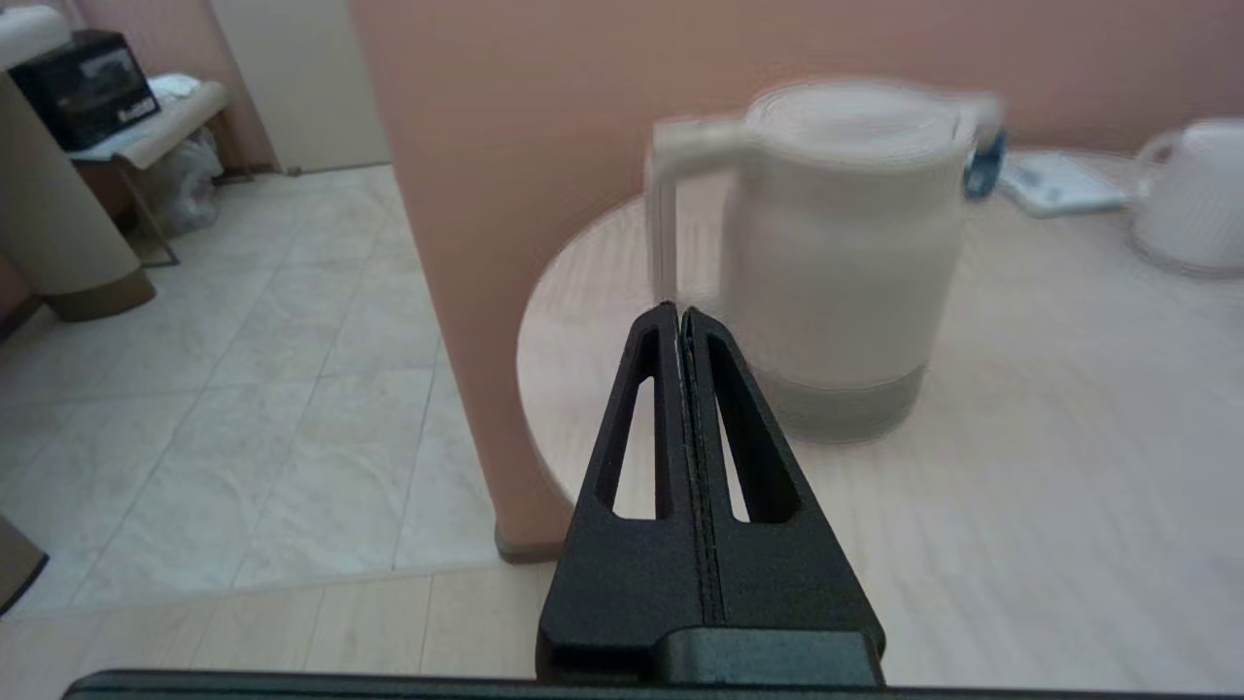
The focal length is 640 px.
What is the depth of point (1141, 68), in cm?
73.2
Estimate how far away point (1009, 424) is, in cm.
43.2
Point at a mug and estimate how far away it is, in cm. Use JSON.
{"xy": [1186, 191], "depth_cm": 54.0}
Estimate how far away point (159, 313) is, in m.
1.917
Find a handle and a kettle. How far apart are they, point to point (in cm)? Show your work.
Handle: at (697, 147), depth ≈ 32.9 cm
Kettle: at (844, 152), depth ≈ 31.0 cm
Offset across the image ≈ 7.0 cm
Depth offset = 32.9 − 31.0 = 1.9 cm
Distance = √(offset across the image² + depth offset²) = √(7.0² + 1.9²) = 7.3 cm
